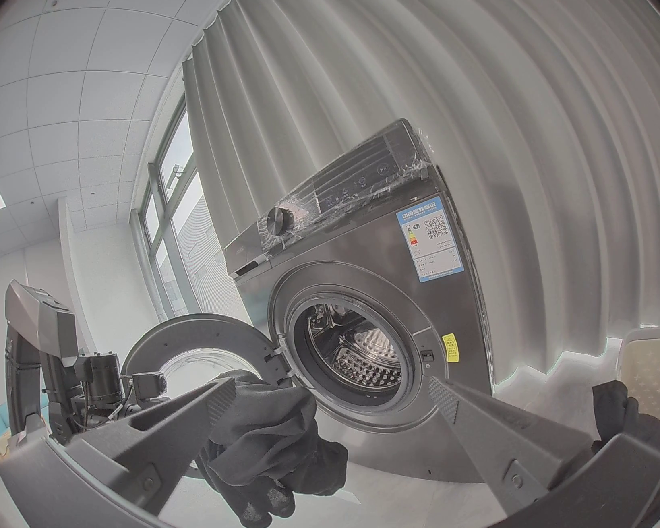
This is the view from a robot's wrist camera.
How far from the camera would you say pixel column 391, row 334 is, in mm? It's 349 millimeters away.
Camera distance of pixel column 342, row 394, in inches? About 19.7 inches from the camera.
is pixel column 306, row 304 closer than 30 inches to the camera yes
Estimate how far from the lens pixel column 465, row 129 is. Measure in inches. I'd estimate 21.3 inches.
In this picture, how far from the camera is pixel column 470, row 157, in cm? Roughly 56.9 centimeters from the viewpoint.
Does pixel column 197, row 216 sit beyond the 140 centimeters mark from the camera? yes
